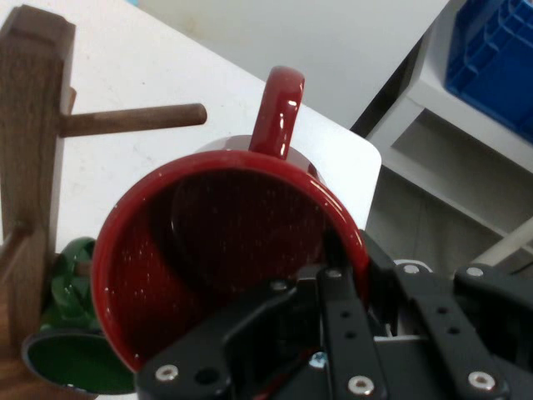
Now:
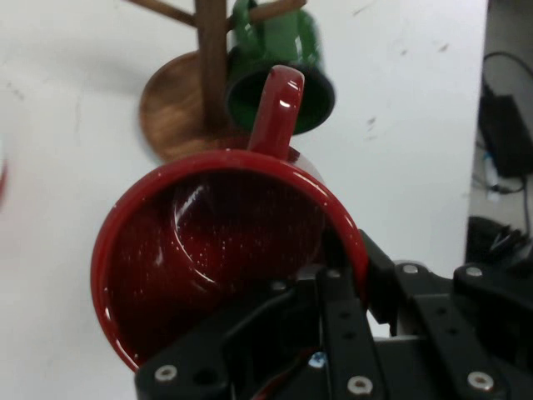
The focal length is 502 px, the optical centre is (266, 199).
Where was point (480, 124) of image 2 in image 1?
hidden
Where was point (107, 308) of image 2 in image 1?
moved
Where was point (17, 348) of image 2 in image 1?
out of view
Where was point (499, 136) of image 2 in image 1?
hidden
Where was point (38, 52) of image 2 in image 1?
out of view
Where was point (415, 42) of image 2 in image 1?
hidden
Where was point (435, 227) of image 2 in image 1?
out of view
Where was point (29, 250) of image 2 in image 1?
out of view
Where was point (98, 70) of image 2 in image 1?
out of view
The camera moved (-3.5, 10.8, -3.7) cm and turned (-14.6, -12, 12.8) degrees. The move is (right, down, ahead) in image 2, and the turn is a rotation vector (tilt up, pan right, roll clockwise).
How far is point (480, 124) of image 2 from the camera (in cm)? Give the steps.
In image 1: hidden, so can't triangulate
Depth: about 114.5 cm
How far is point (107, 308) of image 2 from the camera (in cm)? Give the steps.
In image 1: it moved, so can't triangulate
Depth: about 17.6 cm
